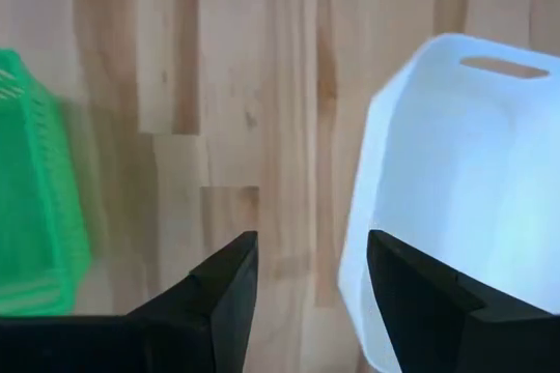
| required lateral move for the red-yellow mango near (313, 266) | Can't see any red-yellow mango. |
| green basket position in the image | (9, 187) |
